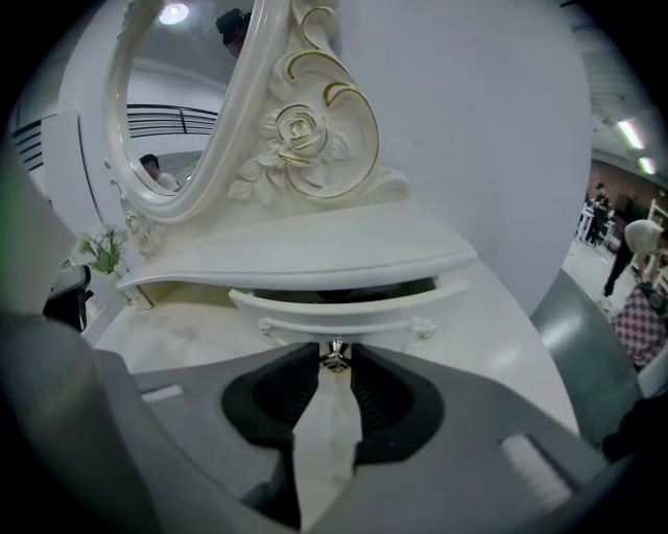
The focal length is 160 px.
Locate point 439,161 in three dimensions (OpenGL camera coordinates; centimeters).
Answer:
(14.7, 14.7, -17.6)

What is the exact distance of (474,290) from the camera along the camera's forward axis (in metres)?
0.16

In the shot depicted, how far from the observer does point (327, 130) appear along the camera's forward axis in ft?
0.45

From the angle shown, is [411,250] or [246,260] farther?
[246,260]

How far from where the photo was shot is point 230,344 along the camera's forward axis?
0.16 meters

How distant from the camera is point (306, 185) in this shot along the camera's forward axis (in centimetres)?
18.5

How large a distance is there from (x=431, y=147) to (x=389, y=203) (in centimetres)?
10.7

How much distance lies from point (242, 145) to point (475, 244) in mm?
396

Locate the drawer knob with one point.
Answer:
(335, 356)

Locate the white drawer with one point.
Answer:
(346, 309)

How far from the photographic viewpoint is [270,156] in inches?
6.59

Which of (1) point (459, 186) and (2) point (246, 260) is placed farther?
(1) point (459, 186)

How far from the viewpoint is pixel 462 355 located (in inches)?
4.30

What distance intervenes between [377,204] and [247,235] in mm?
173

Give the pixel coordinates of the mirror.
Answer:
(176, 115)

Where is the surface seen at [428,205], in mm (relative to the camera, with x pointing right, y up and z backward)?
(142, 91, -214)

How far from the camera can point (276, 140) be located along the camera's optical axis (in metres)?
0.15

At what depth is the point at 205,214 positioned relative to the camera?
220 millimetres

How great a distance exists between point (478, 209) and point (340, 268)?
0.877ft
